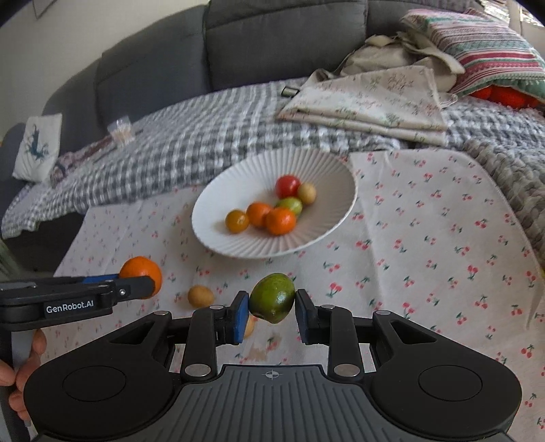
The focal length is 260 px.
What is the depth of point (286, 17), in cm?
61.5
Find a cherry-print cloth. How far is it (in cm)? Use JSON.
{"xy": [432, 246], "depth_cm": 24.6}
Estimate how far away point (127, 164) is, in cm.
48.6
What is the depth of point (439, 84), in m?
0.38
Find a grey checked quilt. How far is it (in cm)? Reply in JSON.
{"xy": [191, 140], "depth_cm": 46.5}
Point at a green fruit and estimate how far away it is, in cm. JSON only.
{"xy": [290, 203], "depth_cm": 31.5}
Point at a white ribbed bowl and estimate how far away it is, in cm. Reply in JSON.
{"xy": [248, 181], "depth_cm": 38.4}
